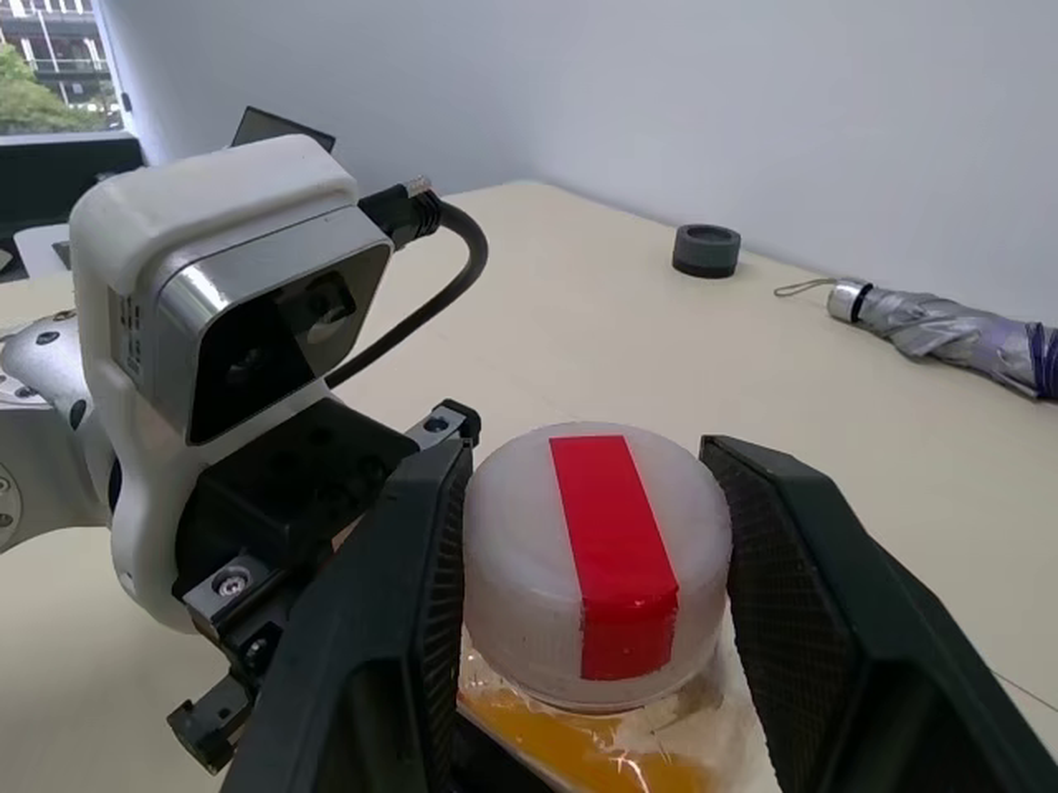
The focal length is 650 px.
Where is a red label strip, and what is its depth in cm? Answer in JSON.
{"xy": [625, 577], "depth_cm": 7.9}
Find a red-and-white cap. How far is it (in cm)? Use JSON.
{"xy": [597, 529], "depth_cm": 8.5}
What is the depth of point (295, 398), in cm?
16.4
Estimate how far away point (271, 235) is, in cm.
11.4
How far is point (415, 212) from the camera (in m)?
0.164
